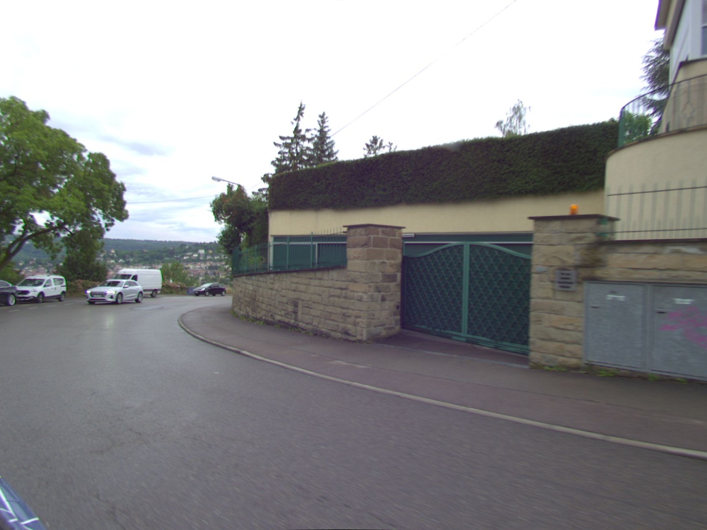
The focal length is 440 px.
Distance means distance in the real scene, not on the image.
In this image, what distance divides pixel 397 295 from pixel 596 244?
16.1ft

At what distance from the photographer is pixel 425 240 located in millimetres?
14463

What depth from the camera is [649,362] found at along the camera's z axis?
6229 millimetres

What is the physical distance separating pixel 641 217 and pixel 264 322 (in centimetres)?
1109

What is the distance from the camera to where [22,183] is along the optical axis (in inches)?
1174

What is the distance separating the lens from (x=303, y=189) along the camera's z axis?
17.5 metres

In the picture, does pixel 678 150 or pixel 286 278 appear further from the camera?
pixel 286 278

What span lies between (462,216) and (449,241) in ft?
2.87

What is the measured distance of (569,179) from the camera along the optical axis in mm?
11630

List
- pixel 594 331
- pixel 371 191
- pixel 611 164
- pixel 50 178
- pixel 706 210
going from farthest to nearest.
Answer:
pixel 50 178 → pixel 371 191 → pixel 611 164 → pixel 706 210 → pixel 594 331

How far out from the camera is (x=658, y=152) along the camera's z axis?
883 centimetres

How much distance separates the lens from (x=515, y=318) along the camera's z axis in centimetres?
852

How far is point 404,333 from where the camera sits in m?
10.9

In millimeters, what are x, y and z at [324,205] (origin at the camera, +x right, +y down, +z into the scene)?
(-1104, -2188, 16720)

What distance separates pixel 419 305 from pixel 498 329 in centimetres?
221

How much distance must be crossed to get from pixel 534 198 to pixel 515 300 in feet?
15.7

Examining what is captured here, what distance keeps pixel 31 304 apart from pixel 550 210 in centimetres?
3005

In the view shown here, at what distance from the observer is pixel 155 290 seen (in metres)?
41.9

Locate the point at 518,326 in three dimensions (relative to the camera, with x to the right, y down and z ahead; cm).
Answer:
(314, 113, 849)

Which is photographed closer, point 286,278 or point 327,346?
point 327,346

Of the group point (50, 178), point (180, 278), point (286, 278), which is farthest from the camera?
point (180, 278)

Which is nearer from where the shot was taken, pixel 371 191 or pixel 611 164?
pixel 611 164

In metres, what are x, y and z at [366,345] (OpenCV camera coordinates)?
(0.29, 1.81, 10.19)
